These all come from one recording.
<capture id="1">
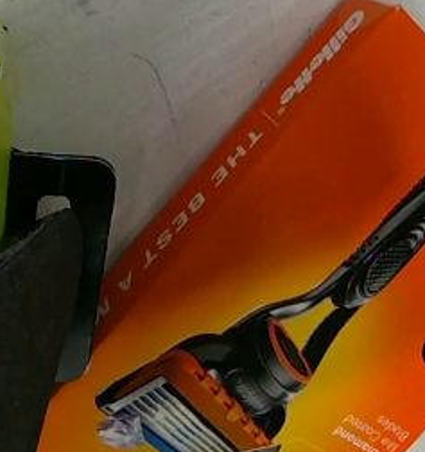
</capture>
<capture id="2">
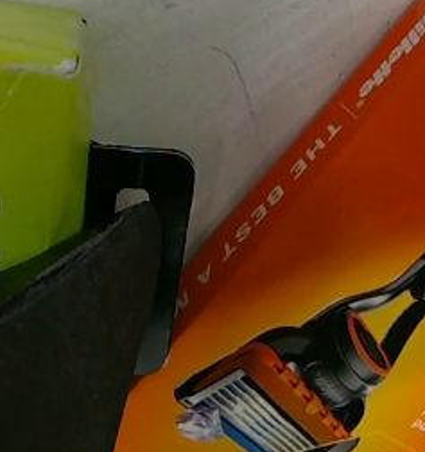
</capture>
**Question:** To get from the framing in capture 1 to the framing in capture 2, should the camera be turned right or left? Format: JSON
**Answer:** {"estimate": "left"}

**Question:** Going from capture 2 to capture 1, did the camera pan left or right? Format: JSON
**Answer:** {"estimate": "right"}

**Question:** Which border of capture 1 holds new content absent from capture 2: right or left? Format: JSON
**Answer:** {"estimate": "right"}

